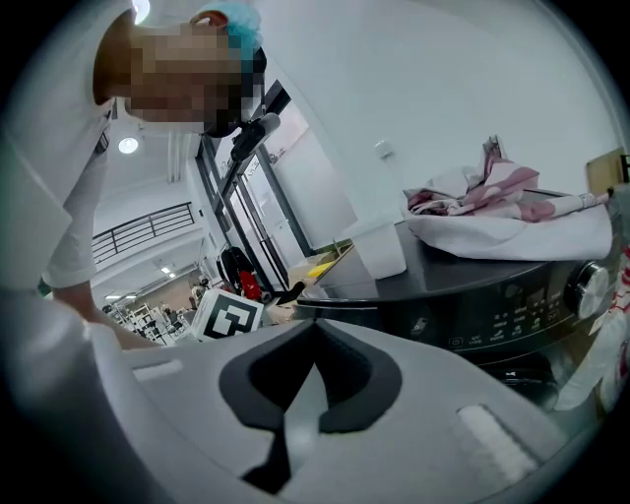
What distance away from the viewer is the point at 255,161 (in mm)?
1860

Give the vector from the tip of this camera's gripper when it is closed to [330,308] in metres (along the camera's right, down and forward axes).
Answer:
(0.036, 0.049, 0.133)

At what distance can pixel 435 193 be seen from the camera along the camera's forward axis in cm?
20.5

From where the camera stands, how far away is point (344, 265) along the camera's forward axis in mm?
400

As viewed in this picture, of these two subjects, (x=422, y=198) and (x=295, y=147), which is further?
(x=295, y=147)

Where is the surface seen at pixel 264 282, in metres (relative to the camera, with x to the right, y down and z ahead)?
(-0.988, 0.689, 2.886)

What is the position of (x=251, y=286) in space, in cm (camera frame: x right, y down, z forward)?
(-114.8, 72.6, 260.6)

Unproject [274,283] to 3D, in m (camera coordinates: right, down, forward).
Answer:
(-0.757, 0.679, 2.789)

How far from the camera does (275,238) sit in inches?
88.38

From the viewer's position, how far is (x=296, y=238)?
73.95 inches

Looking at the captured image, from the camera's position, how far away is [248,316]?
0.517ft

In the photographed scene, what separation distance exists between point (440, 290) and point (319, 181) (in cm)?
150.2

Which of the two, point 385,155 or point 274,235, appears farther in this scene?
point 274,235

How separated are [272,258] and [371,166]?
6.610ft

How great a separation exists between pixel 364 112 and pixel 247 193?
2.054 m

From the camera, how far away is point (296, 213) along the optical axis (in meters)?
1.801

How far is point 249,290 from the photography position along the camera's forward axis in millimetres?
2561

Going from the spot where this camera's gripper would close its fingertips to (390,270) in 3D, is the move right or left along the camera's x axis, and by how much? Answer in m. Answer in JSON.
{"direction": "right", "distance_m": 0.119}

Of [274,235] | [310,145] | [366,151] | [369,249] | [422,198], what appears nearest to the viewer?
[369,249]

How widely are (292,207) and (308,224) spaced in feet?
1.007

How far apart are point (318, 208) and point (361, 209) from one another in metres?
0.680

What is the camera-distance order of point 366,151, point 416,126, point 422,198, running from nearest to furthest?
point 422,198
point 416,126
point 366,151

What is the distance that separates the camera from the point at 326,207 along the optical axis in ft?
4.985

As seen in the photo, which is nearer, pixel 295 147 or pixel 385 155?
pixel 385 155

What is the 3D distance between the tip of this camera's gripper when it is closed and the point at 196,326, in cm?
12.9

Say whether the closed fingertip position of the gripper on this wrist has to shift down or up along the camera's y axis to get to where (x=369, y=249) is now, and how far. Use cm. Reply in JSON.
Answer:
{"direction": "up", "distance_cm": 5.1}

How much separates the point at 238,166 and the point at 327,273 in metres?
2.431
